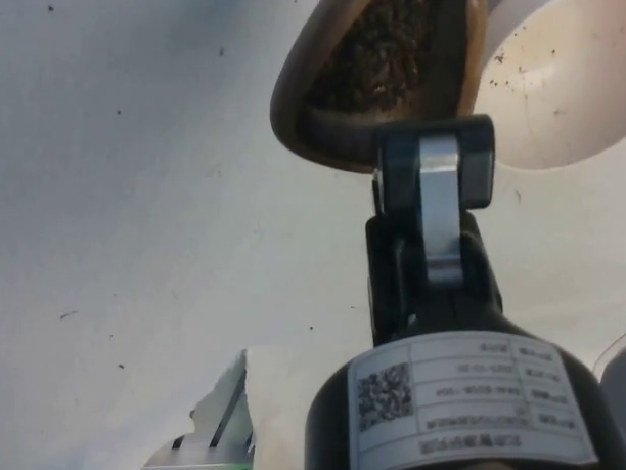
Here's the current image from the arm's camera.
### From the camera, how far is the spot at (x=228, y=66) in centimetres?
Approximately 35.0cm.

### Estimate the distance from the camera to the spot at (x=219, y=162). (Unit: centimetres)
Approximately 39.8cm.

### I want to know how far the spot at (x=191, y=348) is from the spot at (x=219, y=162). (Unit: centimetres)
Approximately 21.1cm.

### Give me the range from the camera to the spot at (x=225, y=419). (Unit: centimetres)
Approximately 65.2cm.

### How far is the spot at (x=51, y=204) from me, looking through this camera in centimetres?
Approximately 40.1cm.

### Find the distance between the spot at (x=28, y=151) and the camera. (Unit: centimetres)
Approximately 36.9cm.

